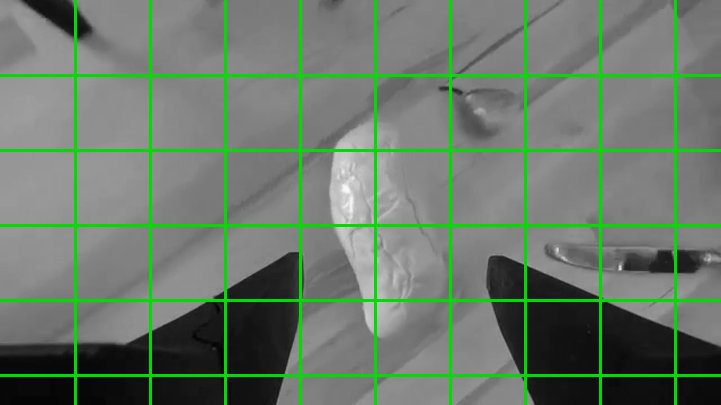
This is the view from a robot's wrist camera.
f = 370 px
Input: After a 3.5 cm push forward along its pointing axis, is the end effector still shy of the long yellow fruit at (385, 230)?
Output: yes
